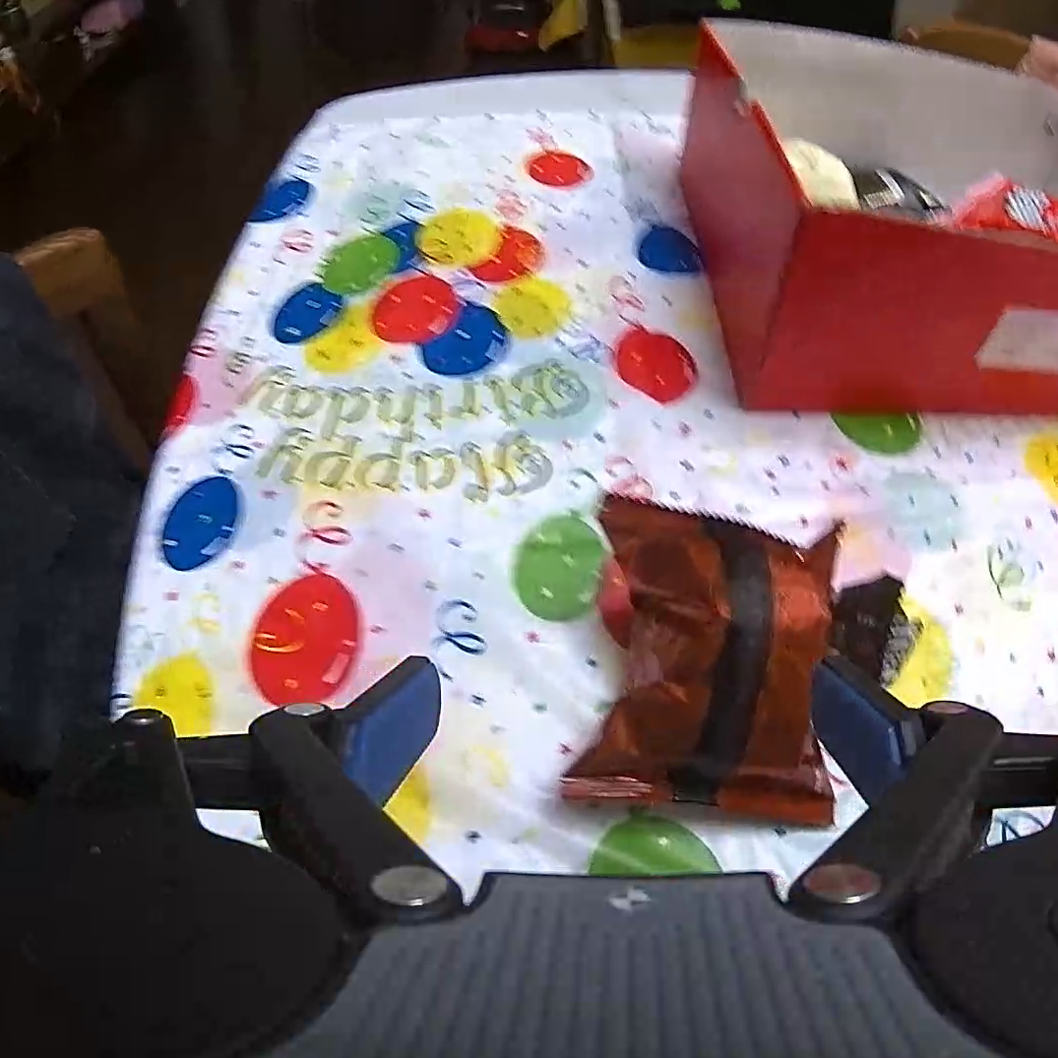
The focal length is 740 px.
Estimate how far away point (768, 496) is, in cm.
29.0
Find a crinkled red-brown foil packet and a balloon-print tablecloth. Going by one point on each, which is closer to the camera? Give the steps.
Crinkled red-brown foil packet: at (715, 674), depth ~ 19.5 cm
Balloon-print tablecloth: at (400, 448), depth ~ 29.2 cm
Compare the depths: 19.5 < 29.2
Answer: crinkled red-brown foil packet
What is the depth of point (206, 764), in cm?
8.5
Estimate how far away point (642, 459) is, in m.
0.30
